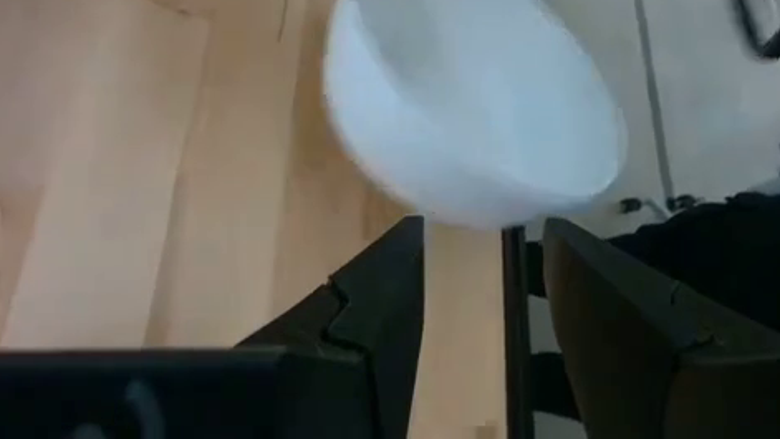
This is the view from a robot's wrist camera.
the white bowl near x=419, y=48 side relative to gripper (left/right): Left.
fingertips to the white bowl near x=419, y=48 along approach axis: 0.20 m.
